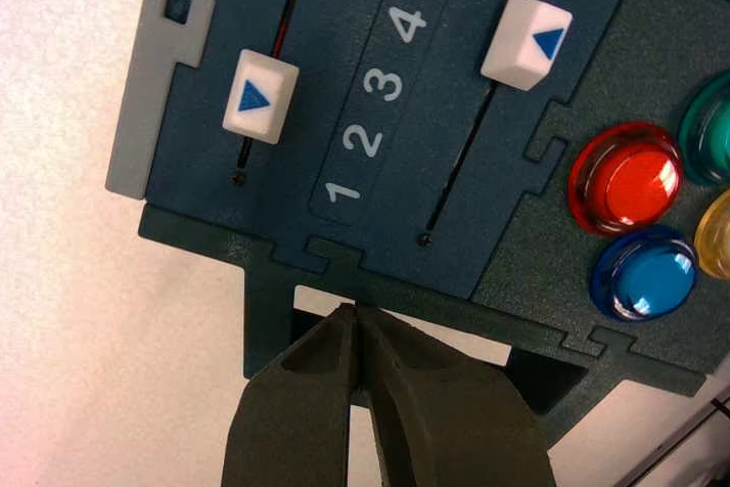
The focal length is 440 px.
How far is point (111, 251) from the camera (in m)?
0.213
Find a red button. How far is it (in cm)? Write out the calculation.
Position in the image: (625, 174)
Edges: (610, 129), (638, 227)
Size in pixels = √((638 - 610)² + (227 - 129)²) = 102 px
Physical size ≈ 2.9 cm
Distance from the camera = focal length · physical size / size in pixels = 440 · 2.9 / 102 = 12.5 cm
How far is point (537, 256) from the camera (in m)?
0.137
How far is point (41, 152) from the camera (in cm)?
19.4
